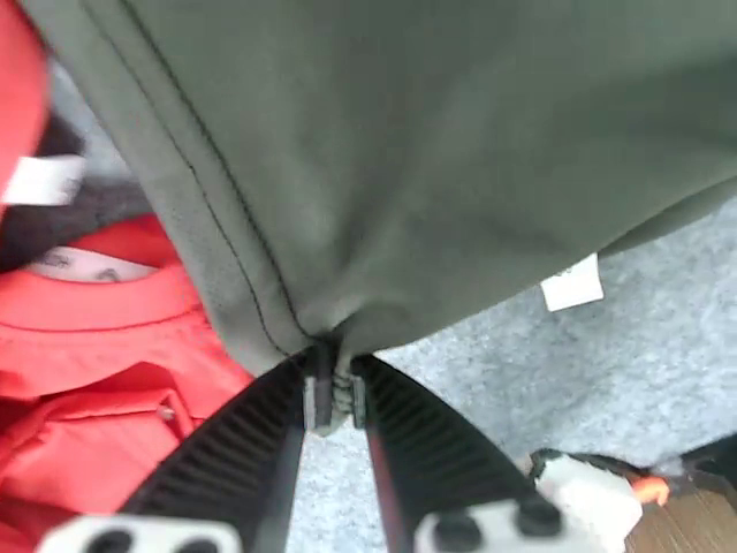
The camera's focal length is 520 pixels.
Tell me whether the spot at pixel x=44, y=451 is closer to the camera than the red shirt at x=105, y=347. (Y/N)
N
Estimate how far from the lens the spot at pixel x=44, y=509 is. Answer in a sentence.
The spot at pixel x=44, y=509 appears at a camera distance of 17.2cm.
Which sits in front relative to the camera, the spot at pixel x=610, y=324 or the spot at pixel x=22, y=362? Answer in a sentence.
Looking at the spot at pixel x=610, y=324 and the spot at pixel x=22, y=362, the camera sits closer to the spot at pixel x=22, y=362.
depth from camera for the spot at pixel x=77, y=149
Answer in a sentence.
The camera sees the spot at pixel x=77, y=149 at a depth of 12.8cm.
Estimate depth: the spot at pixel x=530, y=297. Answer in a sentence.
The z-distance from the camera to the spot at pixel x=530, y=297 is 17.9cm.
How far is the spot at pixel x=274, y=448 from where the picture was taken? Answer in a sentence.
The camera sees the spot at pixel x=274, y=448 at a depth of 9.5cm.
